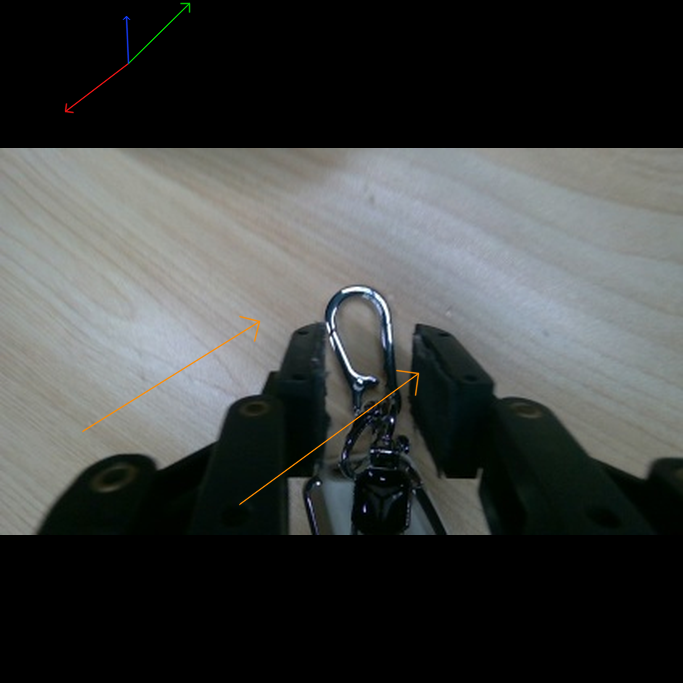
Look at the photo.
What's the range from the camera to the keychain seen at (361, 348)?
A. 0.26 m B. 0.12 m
B
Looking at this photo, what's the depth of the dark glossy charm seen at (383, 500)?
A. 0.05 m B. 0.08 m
B
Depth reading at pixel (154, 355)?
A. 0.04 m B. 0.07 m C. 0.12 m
C
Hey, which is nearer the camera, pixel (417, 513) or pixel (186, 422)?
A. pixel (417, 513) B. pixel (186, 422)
A
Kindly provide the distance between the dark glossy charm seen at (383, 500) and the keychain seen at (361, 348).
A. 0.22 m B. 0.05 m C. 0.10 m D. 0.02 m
B
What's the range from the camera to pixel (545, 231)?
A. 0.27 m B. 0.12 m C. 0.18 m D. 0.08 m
B
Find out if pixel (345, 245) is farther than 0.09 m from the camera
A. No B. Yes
B
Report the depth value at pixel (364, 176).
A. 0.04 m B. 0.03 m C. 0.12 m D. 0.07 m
C
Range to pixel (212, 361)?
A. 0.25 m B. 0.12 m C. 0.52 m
B
